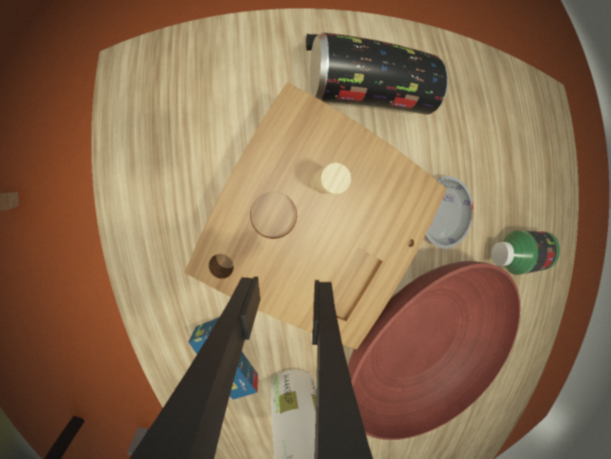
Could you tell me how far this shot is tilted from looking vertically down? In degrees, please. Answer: 11
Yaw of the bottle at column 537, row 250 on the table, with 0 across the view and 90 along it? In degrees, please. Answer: 2
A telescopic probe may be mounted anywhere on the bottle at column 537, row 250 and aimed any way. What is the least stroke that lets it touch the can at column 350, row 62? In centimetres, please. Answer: 18.1
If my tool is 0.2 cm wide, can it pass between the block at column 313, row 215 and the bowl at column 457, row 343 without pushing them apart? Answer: Yes.
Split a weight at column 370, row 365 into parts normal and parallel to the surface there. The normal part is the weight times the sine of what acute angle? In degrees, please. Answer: 64
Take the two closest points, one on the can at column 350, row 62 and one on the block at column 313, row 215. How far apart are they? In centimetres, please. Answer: 1.3
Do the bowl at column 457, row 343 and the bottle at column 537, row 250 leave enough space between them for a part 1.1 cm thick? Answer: Yes.
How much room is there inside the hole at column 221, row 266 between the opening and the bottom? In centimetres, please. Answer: 2.8
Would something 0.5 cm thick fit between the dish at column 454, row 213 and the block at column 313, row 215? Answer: Yes.
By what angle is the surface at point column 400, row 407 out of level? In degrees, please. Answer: 42
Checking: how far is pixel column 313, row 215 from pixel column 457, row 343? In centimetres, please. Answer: 29.6
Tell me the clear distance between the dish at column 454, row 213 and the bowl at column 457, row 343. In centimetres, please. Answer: 2.2
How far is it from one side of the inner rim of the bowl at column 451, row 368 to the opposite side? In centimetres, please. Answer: 23.8
